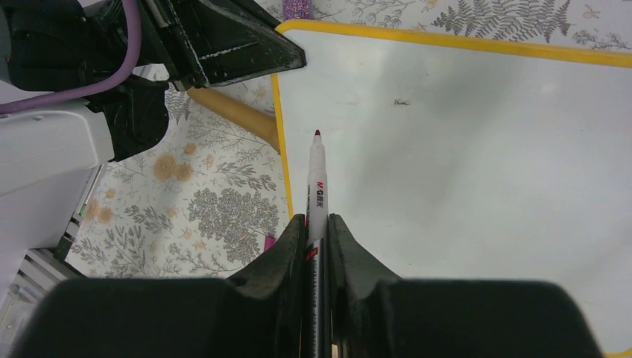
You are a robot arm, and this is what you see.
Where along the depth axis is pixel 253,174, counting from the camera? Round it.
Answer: 0.48 metres.
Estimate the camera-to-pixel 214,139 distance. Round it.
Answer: 0.51 metres.
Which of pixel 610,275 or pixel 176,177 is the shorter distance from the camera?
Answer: Pixel 610,275.
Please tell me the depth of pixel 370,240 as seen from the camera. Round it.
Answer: 0.34 metres.
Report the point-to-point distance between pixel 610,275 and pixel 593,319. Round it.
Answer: 0.06 metres.
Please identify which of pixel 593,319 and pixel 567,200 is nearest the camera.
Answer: Pixel 567,200.
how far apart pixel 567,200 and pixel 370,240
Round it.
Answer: 0.18 metres.
